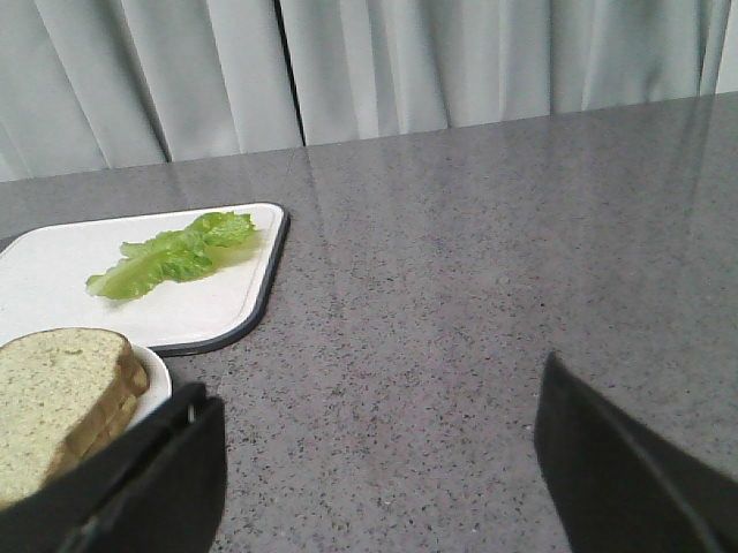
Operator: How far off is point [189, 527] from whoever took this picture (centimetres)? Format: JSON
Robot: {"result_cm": 9.9}
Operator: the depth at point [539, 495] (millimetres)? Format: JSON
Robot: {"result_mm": 295}
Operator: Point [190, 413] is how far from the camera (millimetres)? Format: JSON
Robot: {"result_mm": 100}
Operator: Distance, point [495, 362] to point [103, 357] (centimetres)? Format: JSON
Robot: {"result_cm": 25.5}
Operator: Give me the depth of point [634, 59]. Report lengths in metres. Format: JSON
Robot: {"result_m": 0.738}
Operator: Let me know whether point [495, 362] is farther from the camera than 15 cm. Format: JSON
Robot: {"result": true}
